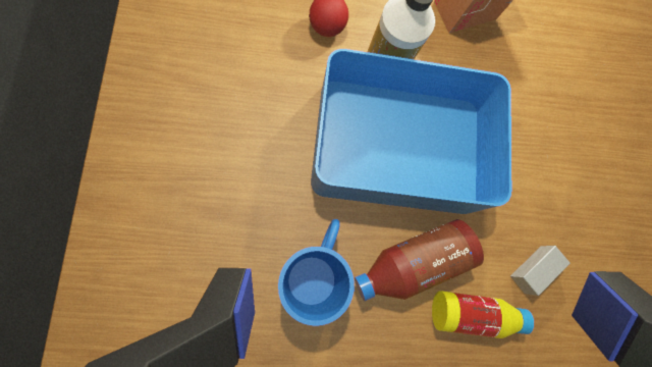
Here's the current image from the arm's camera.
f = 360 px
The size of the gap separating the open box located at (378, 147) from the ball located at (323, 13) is 6 cm.
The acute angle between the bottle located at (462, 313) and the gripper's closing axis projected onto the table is 7 degrees.
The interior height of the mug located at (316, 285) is 7 cm.
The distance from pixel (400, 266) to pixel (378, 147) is 17 cm.
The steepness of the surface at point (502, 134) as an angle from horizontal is 90 degrees.
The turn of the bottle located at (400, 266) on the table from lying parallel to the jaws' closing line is 22 degrees.
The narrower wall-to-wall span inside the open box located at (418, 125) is 17 cm.
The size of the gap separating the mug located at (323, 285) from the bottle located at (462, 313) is 12 cm.
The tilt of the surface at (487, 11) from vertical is 0 degrees.
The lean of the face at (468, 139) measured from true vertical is 90 degrees.
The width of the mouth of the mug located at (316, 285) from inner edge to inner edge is 7 cm.
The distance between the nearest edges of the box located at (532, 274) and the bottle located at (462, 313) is 2 cm.
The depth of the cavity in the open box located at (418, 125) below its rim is 8 cm.
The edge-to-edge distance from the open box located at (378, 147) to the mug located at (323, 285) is 3 cm.
